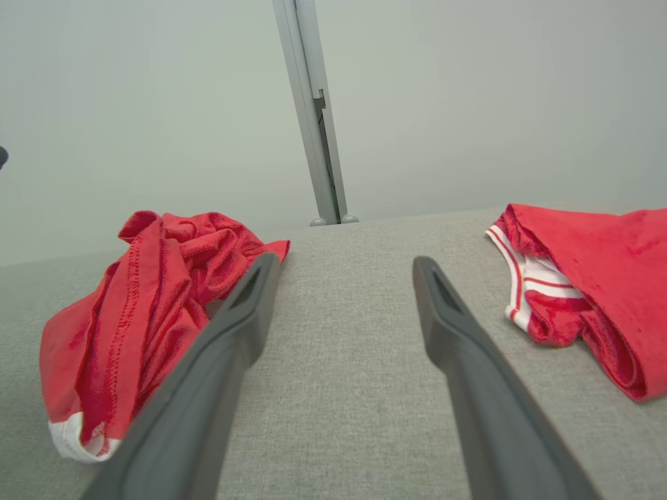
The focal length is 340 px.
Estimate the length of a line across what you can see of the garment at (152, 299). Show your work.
Actual size ≈ 17.3 cm
Edge pixels: (49, 417), (225, 217)
Apparent size = √((225 − 49)² + (417 − 217)²) = 266 px
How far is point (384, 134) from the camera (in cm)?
64.4
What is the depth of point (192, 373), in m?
0.066
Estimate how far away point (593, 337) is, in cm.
21.0
